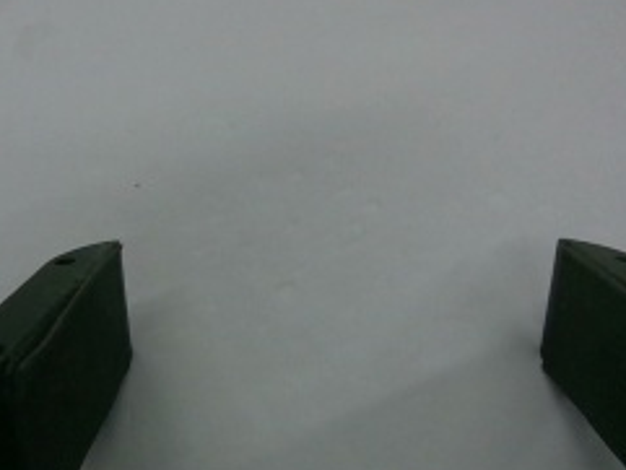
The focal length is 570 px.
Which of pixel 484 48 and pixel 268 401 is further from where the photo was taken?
pixel 484 48

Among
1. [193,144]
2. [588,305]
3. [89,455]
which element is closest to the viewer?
[588,305]

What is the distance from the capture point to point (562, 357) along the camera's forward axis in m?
0.096

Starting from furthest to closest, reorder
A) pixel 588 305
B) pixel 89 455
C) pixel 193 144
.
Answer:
1. pixel 193 144
2. pixel 89 455
3. pixel 588 305

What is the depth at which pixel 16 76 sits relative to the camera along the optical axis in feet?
0.466

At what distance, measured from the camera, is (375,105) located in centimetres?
14.2

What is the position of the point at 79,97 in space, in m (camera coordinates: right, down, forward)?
(-0.059, -0.035, 0.140)

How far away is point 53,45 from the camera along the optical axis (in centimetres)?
14.8

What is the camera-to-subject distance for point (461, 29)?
0.157m

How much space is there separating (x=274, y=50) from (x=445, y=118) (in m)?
0.049

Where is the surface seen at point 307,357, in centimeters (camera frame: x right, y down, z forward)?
(-0.1, 2.5, 11.7)

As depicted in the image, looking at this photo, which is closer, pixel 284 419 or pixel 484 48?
pixel 284 419

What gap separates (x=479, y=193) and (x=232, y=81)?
6.7cm

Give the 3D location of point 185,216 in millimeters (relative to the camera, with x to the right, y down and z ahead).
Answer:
(-29, -4, 126)

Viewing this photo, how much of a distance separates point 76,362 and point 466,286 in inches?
3.27

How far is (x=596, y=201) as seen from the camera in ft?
0.429

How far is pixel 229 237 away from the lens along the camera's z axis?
0.126m

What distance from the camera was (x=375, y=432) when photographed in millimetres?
110

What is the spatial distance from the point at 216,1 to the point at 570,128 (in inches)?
3.98

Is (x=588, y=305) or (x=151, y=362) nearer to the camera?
(x=588, y=305)

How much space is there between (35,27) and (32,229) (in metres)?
0.067

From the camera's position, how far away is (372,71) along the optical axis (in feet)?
0.485

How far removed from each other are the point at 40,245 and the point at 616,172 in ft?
0.439
